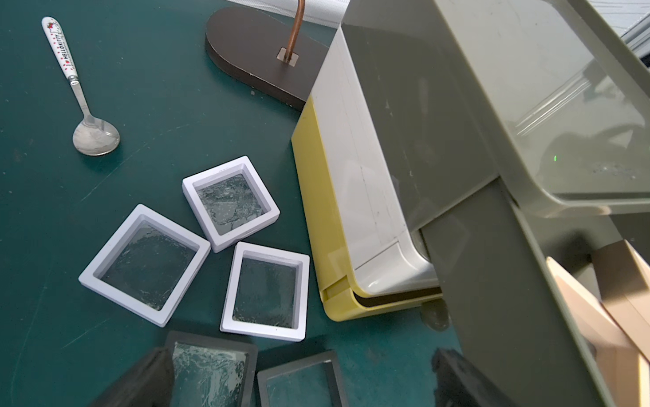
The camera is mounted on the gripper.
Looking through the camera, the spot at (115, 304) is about 8.6 inches away.
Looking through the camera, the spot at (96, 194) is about 9.7 inches away.
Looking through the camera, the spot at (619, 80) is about 8.7 inches away.
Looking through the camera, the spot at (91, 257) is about 8.8 inches away.
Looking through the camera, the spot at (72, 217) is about 9.1 inches away.
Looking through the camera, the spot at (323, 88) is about 10.8 inches away.
